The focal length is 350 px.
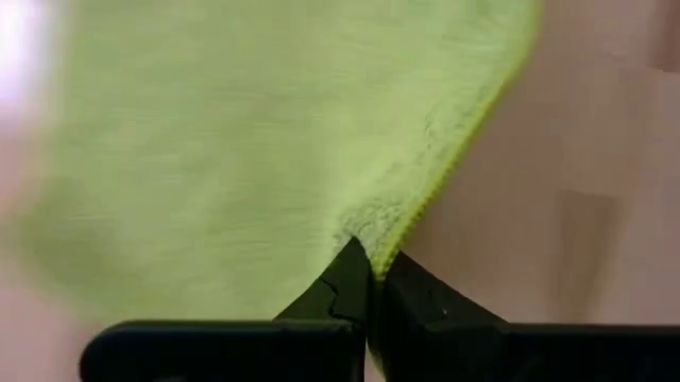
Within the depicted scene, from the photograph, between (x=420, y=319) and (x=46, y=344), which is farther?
(x=46, y=344)

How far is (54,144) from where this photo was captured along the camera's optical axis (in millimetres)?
206

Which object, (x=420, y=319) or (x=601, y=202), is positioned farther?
(x=601, y=202)

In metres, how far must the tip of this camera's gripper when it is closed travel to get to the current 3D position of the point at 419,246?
0.084

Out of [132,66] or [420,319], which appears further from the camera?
[132,66]

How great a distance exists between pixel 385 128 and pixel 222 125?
9.2 centimetres

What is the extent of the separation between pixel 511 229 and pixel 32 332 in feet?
0.922

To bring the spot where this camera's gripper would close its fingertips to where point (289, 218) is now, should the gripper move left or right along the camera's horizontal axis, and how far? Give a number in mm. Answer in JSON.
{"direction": "left", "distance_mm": 39}

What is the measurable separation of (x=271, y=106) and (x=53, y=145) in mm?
138

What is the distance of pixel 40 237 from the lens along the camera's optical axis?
20.4cm

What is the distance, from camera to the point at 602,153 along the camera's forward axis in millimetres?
181

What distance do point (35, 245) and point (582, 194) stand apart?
1.029 ft

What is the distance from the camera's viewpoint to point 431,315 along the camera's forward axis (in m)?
0.061

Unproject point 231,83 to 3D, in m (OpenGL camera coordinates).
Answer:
(-0.064, 0.063, -0.195)

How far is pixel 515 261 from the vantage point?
0.182 m

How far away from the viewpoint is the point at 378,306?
0.291ft

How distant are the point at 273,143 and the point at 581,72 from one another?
0.173m

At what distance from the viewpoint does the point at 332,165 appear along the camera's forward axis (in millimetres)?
189

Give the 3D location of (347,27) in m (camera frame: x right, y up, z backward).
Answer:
(0.003, 0.090, -0.183)

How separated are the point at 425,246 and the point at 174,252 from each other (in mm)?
140

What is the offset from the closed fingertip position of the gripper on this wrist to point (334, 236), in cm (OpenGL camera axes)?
(-1.5, -0.3, -7.4)

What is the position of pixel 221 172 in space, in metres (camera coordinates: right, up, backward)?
(-0.069, 0.012, -0.194)

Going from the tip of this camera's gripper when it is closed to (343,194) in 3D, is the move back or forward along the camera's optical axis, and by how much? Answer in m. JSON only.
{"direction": "forward", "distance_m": 0.076}

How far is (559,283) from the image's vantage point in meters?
0.179

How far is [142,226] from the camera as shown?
7.76 inches
